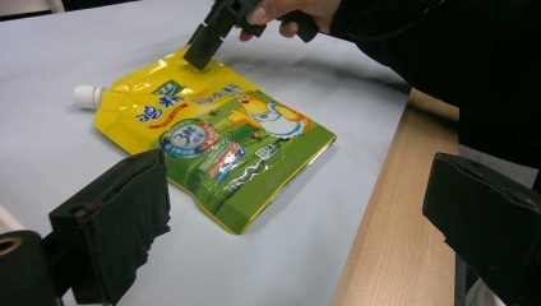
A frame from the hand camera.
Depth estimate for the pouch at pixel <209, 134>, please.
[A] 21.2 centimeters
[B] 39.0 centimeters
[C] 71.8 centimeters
A
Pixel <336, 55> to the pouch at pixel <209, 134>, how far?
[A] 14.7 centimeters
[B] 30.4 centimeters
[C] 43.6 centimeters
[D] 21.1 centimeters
B
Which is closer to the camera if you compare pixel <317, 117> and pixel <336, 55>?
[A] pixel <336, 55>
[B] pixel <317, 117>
B
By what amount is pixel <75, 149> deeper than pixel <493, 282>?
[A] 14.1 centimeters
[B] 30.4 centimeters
A
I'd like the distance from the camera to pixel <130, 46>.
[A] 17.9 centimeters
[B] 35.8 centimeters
B
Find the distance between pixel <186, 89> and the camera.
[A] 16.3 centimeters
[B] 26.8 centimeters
B
